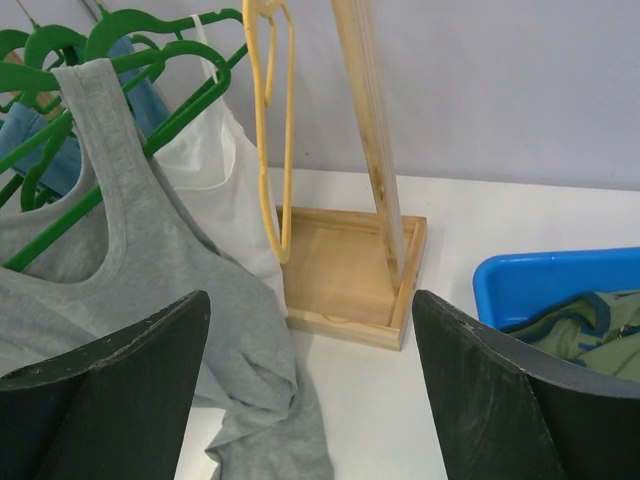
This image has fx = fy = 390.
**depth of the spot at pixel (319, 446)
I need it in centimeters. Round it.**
56 cm

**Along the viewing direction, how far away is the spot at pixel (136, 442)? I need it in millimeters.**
88 mm

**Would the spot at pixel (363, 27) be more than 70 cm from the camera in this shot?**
no

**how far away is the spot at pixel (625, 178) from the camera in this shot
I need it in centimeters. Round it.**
69 cm

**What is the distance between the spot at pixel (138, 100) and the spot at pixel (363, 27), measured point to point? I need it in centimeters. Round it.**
41 cm

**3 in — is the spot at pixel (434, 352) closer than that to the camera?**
no

